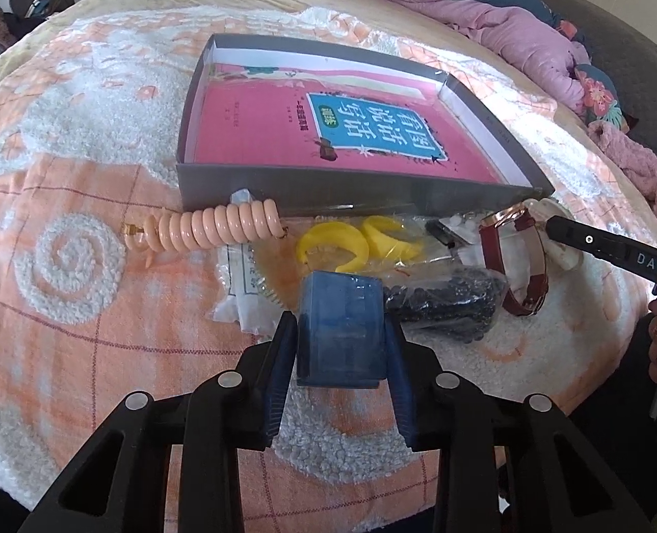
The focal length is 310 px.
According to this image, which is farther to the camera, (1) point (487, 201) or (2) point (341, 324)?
(1) point (487, 201)

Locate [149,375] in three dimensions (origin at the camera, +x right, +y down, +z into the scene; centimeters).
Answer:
(-7.8, 4.9, 11.5)

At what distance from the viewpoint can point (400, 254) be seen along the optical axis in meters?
0.16

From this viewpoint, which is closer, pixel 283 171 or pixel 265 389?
pixel 265 389

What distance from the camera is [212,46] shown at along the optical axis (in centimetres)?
24.4

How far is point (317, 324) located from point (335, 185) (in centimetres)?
8.8

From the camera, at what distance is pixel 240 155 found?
0.20 metres

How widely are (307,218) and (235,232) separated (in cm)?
6.3

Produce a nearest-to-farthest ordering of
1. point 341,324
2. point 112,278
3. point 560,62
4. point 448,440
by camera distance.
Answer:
point 448,440
point 341,324
point 112,278
point 560,62

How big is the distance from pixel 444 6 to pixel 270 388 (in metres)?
1.56

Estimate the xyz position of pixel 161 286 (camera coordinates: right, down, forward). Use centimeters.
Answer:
(-8.1, 1.1, 13.7)

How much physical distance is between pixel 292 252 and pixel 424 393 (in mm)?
109

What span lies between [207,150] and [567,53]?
4.234ft

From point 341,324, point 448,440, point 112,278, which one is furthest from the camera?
point 112,278

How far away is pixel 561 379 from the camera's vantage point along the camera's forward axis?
6.48 inches

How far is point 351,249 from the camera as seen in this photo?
0.17 m

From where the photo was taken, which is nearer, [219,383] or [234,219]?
[219,383]

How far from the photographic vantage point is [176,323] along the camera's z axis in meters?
0.13

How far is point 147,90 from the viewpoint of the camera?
0.736ft

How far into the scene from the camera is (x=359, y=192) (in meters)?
0.18

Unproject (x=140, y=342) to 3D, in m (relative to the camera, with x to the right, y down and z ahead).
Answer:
(-0.085, 0.035, 0.121)

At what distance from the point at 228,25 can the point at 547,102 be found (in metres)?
0.64

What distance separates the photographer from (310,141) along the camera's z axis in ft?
0.74
